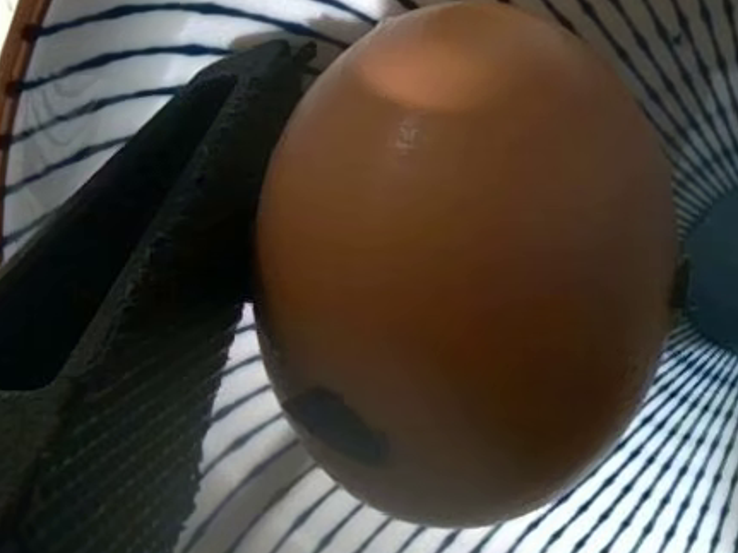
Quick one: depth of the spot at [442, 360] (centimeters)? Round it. 10 centimetres
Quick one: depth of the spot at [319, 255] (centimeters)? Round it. 10 centimetres
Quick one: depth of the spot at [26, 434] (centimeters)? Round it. 8 centimetres
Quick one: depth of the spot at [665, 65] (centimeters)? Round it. 13 centimetres
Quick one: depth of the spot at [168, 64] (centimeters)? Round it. 13 centimetres
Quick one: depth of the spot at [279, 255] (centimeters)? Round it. 10 centimetres
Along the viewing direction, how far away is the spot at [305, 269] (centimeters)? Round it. 10 centimetres
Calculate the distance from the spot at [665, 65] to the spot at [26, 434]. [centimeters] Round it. 8 centimetres
